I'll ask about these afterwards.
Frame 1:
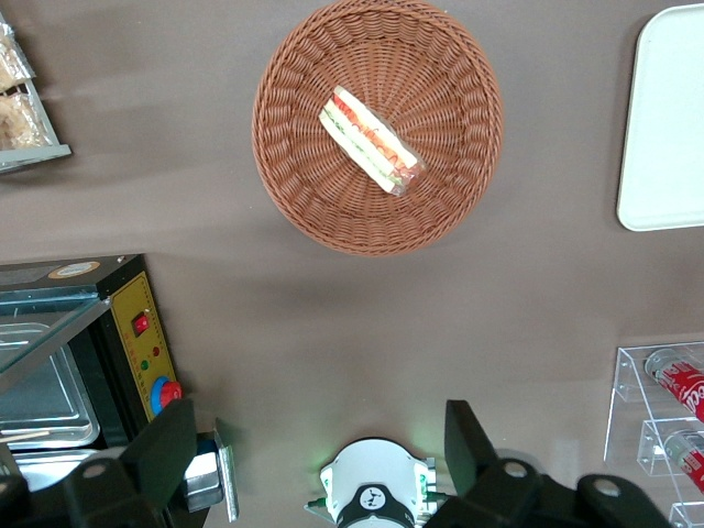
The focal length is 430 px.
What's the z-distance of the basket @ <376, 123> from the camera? Roughly 45.9 cm from the viewpoint.
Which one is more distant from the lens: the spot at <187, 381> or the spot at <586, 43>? It would be the spot at <187, 381>.
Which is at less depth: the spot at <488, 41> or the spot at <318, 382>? Should be the spot at <488, 41>.
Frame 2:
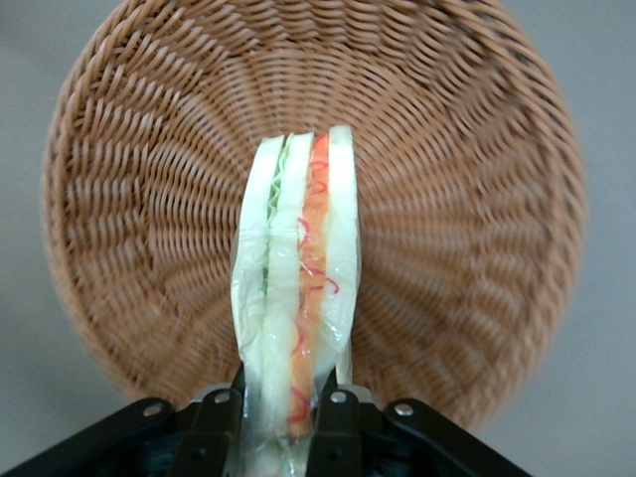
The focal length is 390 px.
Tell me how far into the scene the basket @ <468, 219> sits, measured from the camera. The depth is 23.2 cm.
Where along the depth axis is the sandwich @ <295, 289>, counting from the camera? It's about 14.4 cm away.
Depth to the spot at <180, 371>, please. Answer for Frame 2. Depth: 25.0 cm.
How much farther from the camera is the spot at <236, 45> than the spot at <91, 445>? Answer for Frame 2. I'd say 13.5 cm.
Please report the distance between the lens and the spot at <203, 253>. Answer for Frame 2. Somewhere near 25.7 cm.
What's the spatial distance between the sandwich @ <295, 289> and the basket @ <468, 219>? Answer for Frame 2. About 13.6 cm apart.
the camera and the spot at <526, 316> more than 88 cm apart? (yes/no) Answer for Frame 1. no
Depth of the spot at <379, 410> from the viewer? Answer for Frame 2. The spot at <379, 410> sits about 11.9 cm away.
